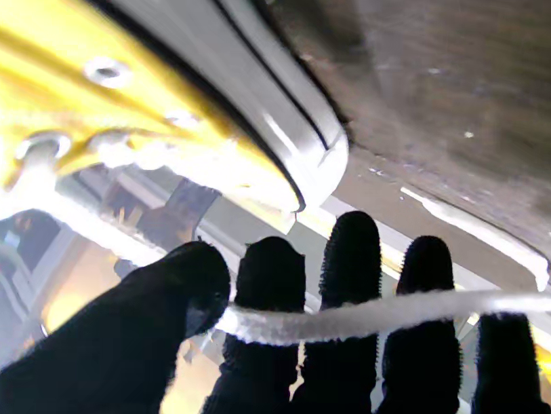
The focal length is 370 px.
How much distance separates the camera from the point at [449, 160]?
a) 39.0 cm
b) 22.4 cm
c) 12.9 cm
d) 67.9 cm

c

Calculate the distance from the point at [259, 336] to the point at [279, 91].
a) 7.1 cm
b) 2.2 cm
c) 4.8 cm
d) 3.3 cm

a

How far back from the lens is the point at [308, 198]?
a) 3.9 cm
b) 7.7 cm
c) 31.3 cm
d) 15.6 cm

d

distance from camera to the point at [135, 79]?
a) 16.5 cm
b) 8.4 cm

b

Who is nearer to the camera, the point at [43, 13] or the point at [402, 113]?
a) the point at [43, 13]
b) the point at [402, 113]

a

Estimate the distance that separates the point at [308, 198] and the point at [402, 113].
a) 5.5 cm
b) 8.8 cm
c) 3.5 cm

a

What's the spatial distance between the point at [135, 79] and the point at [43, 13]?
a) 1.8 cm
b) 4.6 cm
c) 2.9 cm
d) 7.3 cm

a

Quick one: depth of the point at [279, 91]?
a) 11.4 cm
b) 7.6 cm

a

